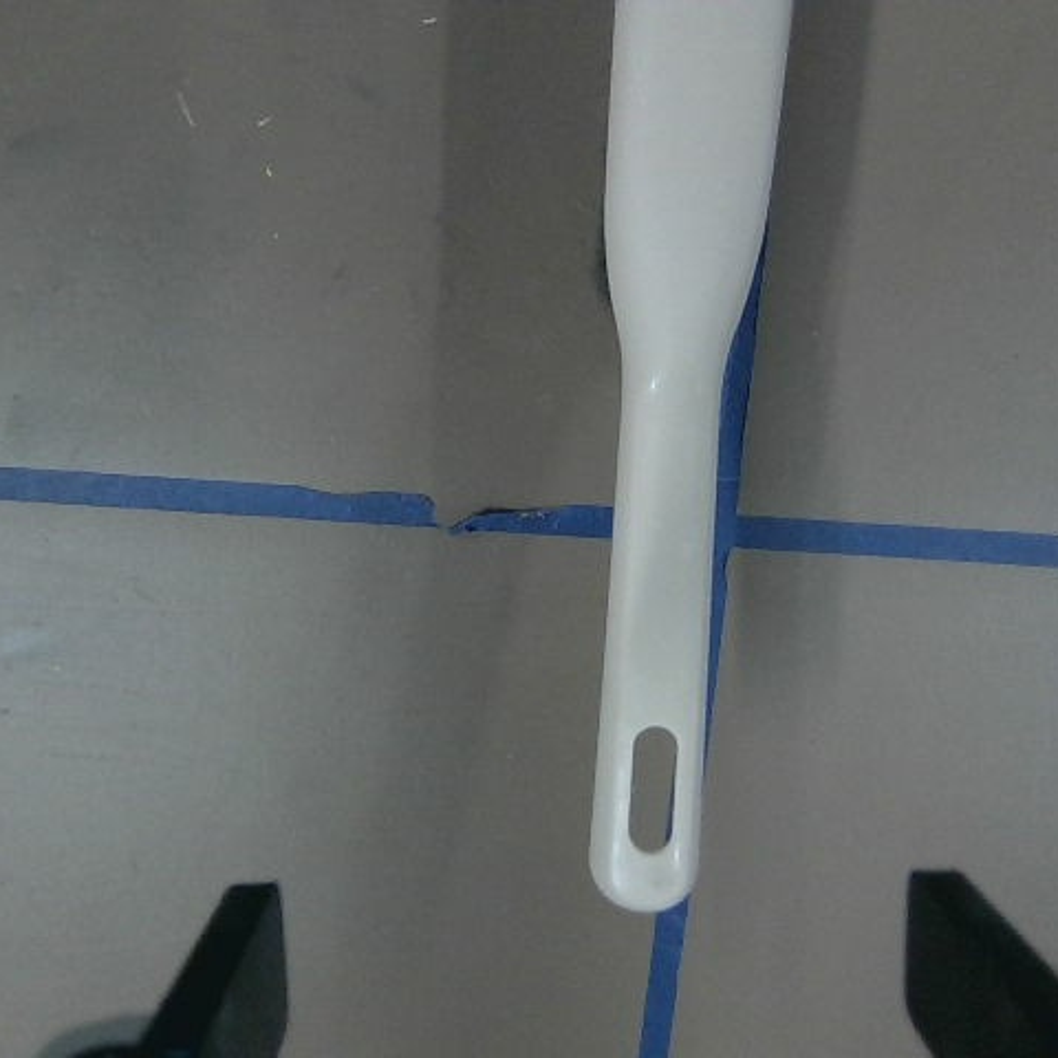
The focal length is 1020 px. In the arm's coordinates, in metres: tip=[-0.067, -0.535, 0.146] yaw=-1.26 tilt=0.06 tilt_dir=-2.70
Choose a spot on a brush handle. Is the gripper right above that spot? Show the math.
Brush handle: pixel (699, 65)
Where the gripper would land: (551, 640)
Error right in the image ~ 0.033 m
Error up in the image ~ 0.148 m
Image right, in the arm's axes = (cos(yaw), sin(yaw)) = (cos(-1.26), sin(-1.26)) = (0.306, -0.952)
Image up, in the arm's axes = (-sin(yaw), cos(yaw)) = (0.952, 0.306)
Move = error right * image right + error up * image up = 0.033 * (0.306, -0.952) + 0.148 * (0.952, 0.306) = (0.151, 0.014) m
New position = tip + move = (-0.067, -0.535) + (0.151, 0.014) = (0.084, -0.521) m
Length of the move = sqrt(0.151**2 + 0.014**2) = 0.152 m
Lined up (within 0.02 m)? 0.152 >= 0.02, so no
